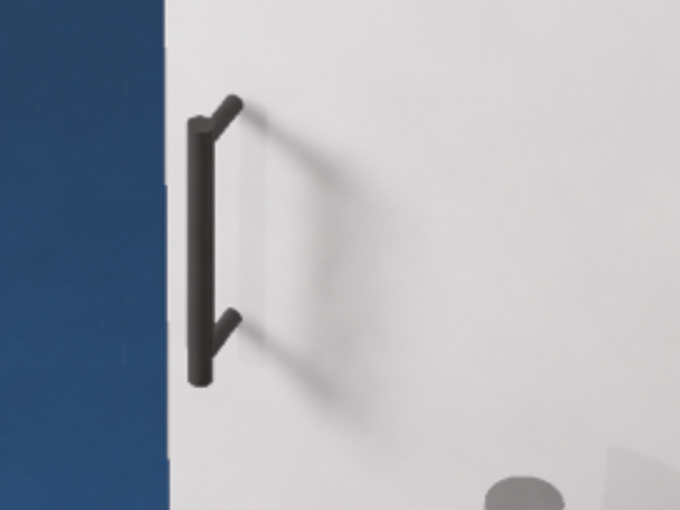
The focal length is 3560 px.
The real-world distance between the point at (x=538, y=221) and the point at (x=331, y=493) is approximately 0.19 m.
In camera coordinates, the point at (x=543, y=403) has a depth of 1.38 m.
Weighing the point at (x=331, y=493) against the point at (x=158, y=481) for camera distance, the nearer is the point at (x=331, y=493).
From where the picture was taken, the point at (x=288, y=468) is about 1.46 m away.
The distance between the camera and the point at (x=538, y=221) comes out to 1.33 m.
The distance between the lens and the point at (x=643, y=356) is 1.35 m.
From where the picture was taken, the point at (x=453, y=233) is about 1.35 m away.
